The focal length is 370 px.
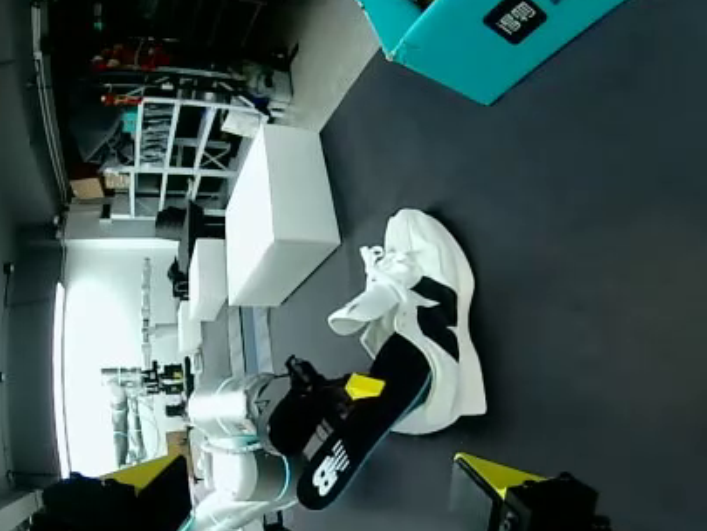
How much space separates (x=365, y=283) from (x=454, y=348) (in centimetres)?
26.5

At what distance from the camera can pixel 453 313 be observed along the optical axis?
42.0 centimetres

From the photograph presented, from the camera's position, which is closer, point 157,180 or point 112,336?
point 112,336

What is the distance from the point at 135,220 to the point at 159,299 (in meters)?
1.262

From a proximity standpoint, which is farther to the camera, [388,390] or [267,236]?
[267,236]

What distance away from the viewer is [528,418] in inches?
13.49

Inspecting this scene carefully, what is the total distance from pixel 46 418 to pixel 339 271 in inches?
184.69

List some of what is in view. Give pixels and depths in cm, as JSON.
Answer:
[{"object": "shoe", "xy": [425, 324], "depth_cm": 40.4}, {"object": "insole", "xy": [348, 428], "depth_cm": 35.3}]

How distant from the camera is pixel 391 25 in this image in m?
0.381

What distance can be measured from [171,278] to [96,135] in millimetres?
2028

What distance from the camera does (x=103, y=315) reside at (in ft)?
12.737

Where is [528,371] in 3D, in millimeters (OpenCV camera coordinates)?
(192, 107, 354)

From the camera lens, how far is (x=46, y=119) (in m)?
2.845

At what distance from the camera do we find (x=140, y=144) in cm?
325.5

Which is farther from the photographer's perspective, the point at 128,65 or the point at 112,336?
the point at 112,336

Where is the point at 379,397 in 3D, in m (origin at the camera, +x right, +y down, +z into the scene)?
(0.030, 0.141, 0.378)

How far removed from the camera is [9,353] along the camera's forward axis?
302.0cm

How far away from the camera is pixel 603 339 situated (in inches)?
11.19
